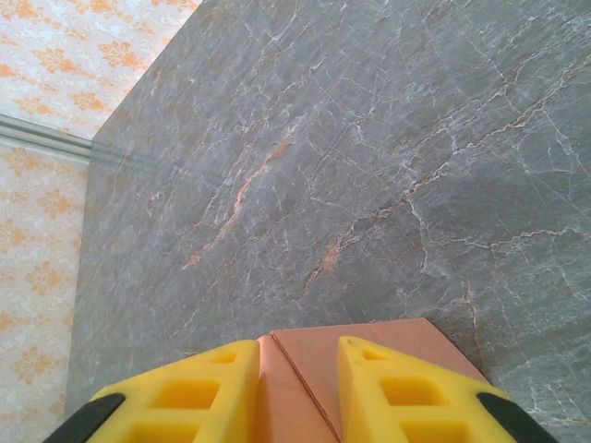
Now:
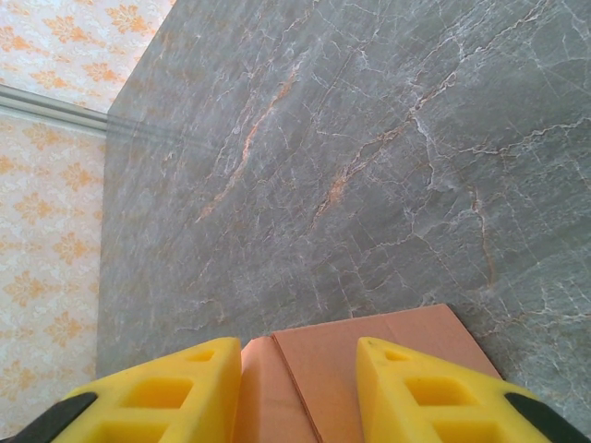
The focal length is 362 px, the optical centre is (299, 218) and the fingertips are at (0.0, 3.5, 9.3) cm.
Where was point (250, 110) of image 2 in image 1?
[243, 164]
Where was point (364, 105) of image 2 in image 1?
[359, 179]
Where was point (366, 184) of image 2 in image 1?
[359, 258]
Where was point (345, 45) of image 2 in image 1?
[341, 117]
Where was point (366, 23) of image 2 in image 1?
[362, 99]
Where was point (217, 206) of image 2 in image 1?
[205, 256]
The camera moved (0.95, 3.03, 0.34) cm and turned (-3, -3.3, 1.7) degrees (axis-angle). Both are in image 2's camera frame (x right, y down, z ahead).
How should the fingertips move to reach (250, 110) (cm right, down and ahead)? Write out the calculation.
In image 1: (243, 164)
Lens distortion: small
With the camera's turn undone = (243, 164) rotated by (3, 3.3, -1.7) degrees = (262, 146)
Disparity in y = 146 - 110 = 36 px
Pixels from centre = 146 - 218 = -72 px
Depth = (focal length × move down - pixels from centre × move ahead) / disparity = (362 × 3.03 - (-72) × 0.34) / 36 = (1096.86 - (-24.48)) / 36 = 1121.34 / 36 = 31.1 cm
Right of the camera = (x - centre x) × depth / focal length = (250 - 299) × 31.1 / 362 = -4.2 cm
Down from the camera = (y - centre y) × depth / focal length = (110 - 218) × 31.1 / 362 = -9.3 cm
From the fingertips = (right, down, depth) - fingertips = (-4.2, -9.3, 31.1) - (0.0, 3.5, 9.3) = (-4.2, -12.8, 21.8) cm
Would the fingertips close on that exact spot? no
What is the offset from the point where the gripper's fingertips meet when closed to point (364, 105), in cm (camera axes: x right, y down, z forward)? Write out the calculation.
In image 1: (359, 179)
Lens distortion: small
With the camera's turn undone = (359, 179) rotated by (3, 3.3, -1.7) degrees = (380, 157)
Disparity in y = 157 - 105 = 52 px
Pixels from centre = 157 - 218 = -61 px
Depth = (focal length × move down - pixels from centre × move ahead) / disparity = (362 × 3.03 - (-61) × 0.34) / 52 = (1096.86 - (-20.74)) / 52 = 1117.6 / 52 = 21.5 cm
Right of the camera = (x - centre x) × depth / focal length = (364 - 299) × 21.5 / 362 = 3.9 cm
Down from the camera = (y - centre y) × depth / focal length = (105 - 218) × 21.5 / 362 = -6.7 cm
From the fingertips = (right, down, depth) - fingertips = (3.9, -6.7, 21.5) - (0.0, 3.5, 9.3) = (3.9, -10.2, 12.2) cm
Would the fingertips close on that exact spot? no
